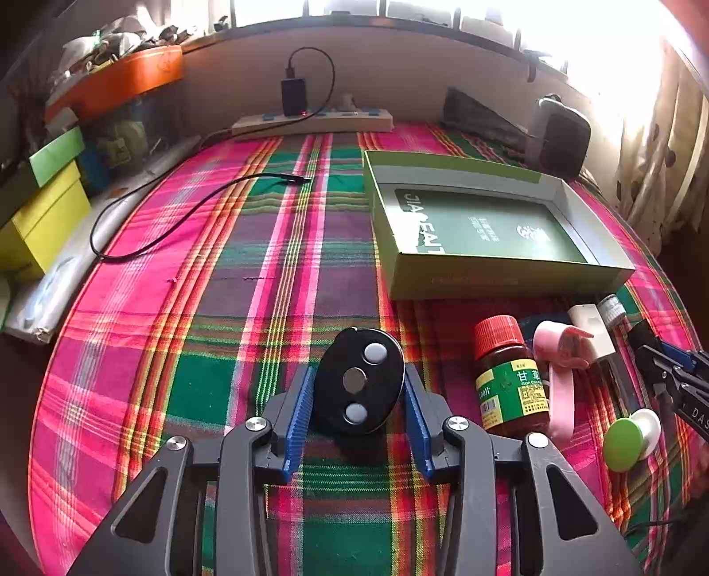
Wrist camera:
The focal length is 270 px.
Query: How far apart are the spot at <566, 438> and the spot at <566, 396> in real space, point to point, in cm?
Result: about 2.2 cm
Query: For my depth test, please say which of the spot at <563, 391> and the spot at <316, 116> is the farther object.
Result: the spot at <316, 116>
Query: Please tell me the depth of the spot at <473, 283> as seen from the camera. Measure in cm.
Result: about 14.7 cm
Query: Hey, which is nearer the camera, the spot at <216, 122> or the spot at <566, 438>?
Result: the spot at <566, 438>
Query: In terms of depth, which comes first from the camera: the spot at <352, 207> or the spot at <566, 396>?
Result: the spot at <566, 396>
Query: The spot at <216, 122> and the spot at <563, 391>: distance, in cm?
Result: about 63.8 cm
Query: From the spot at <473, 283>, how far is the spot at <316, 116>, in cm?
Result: about 36.3 cm
